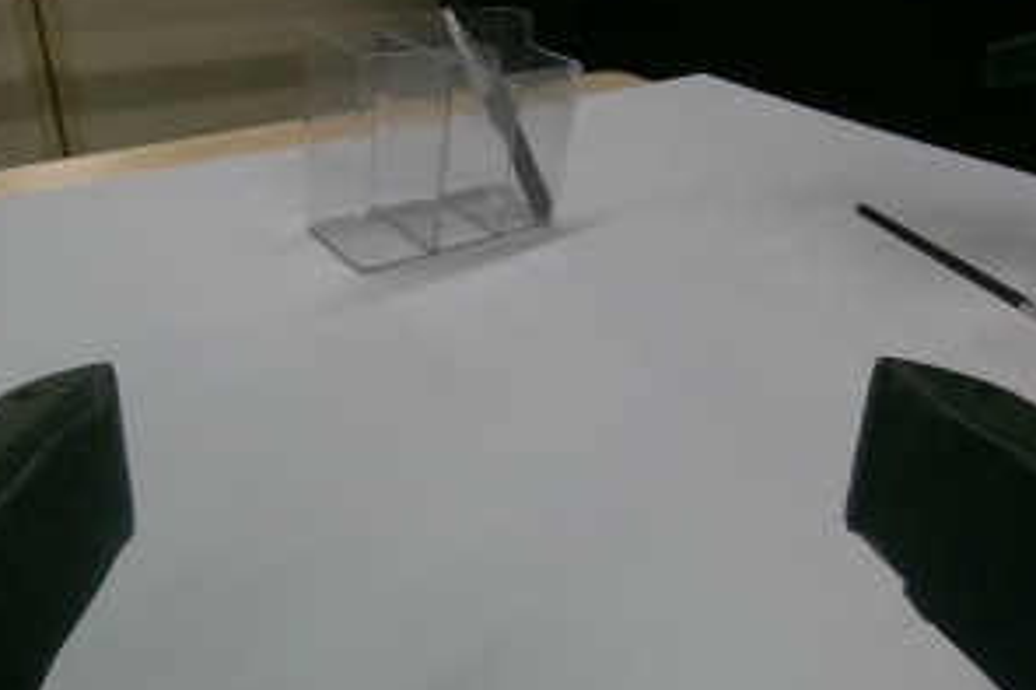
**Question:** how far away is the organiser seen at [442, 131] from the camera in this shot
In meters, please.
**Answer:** 0.339 m

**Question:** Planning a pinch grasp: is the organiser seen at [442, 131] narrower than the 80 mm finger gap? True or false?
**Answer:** false

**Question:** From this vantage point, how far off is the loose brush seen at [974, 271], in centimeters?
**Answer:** 39.6 cm

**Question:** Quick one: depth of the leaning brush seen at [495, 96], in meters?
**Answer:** 0.346 m

